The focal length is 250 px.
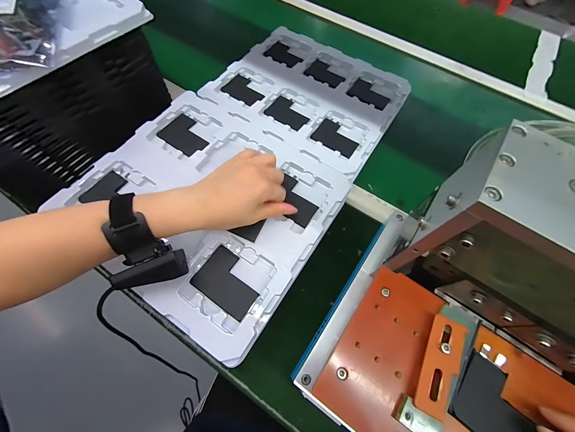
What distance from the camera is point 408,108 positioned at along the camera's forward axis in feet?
1.811

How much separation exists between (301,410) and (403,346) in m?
0.157

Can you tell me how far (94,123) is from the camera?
1.296ft

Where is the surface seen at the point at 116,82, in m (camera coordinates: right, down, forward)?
(-0.258, -0.201, 0.384)

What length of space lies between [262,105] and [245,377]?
1.402 ft

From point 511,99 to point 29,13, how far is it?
833 millimetres

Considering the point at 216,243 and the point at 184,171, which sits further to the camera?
the point at 184,171

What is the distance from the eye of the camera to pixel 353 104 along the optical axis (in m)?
0.478

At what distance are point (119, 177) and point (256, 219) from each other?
219 mm

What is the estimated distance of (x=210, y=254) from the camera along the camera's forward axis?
317 millimetres

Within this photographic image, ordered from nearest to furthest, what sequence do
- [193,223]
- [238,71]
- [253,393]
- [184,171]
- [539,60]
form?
[193,223] → [253,393] → [184,171] → [238,71] → [539,60]

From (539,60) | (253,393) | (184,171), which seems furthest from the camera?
(539,60)

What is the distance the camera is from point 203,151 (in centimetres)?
37.8

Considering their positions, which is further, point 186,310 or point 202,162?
point 202,162

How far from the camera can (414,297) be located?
9.88 inches

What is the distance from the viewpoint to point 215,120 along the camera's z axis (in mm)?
408

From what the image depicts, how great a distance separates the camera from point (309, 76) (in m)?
0.507

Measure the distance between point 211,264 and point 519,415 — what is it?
318 millimetres

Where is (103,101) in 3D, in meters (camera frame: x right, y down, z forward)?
(-0.279, -0.173, 0.386)

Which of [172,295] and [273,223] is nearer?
[172,295]

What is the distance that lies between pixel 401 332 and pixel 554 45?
3.009 ft

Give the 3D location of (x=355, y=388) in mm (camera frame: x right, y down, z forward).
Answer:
(59, 148, 220)

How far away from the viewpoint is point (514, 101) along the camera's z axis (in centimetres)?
54.1
